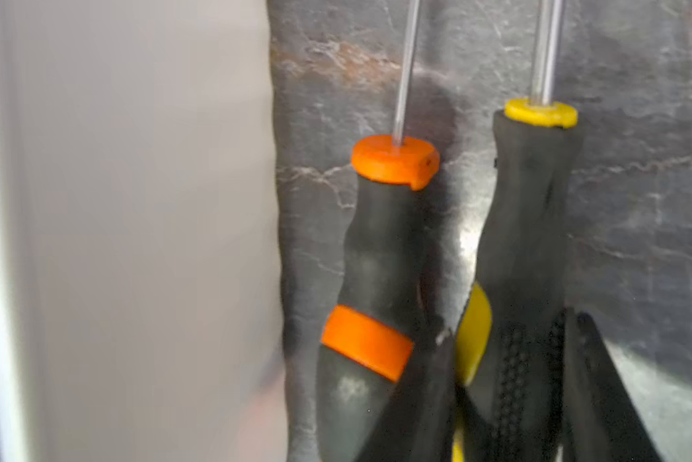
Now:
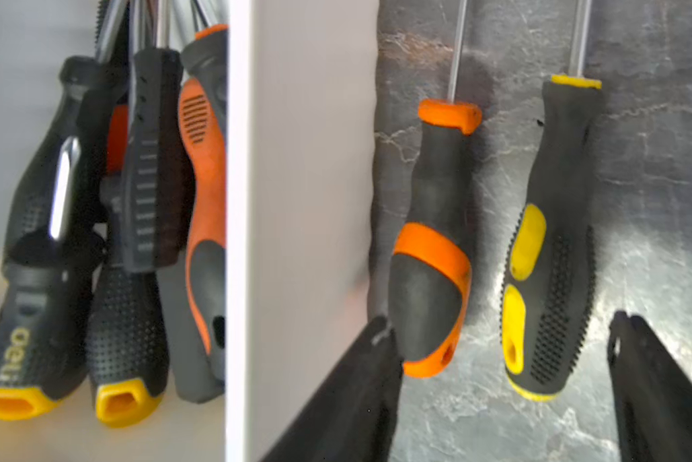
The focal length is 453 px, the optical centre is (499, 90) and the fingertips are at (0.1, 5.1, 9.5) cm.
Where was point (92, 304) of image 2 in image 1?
out of view
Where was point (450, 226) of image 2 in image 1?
[395, 312]
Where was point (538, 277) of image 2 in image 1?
[481, 384]
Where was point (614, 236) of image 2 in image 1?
[611, 322]
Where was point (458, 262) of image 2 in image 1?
[404, 359]
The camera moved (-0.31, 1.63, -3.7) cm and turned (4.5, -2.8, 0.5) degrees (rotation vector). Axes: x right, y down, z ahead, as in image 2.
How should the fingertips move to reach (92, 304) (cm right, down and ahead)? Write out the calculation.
Match in image 1: out of view, so can't triangulate
Estimated depth ~ 16.9 cm
Right of the camera ~ -15.2 cm
Down from the camera ~ 7.5 cm
Offset = (right, down, depth) - fingertips = (-15.2, 7.5, 16.9) - (0.1, 5.1, 9.5) = (-15.3, 2.4, 7.4) cm
Would closing now pinch that exact spot? no
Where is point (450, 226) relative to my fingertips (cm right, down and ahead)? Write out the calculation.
Match in image 1: (395, 312)
Lens distortion: small
With the camera's turn undone = (395, 312) rotated by (-4.5, 2.8, -0.5) degrees = (416, 356)
Shift in y = 356 - 226 = 130 px
Pixels from centre = 356 - 90 = 266 px
Depth = (focal length * move down - pixels from centre * move ahead) / shift = (453 * 1.63 - 266 * (-3.7)) / 130 = (738.39 - (-984.2)) / 130 = 1722.59 / 130 = 13.3 cm
Right of the camera ~ -1.4 cm
Down from the camera ~ 3.7 cm
Offset = (right, down, depth) - fingertips = (-1.4, 3.7, 13.3) - (0.1, 5.1, 9.5) = (-1.5, -1.4, 3.8) cm
Would closing now pinch that exact spot? no
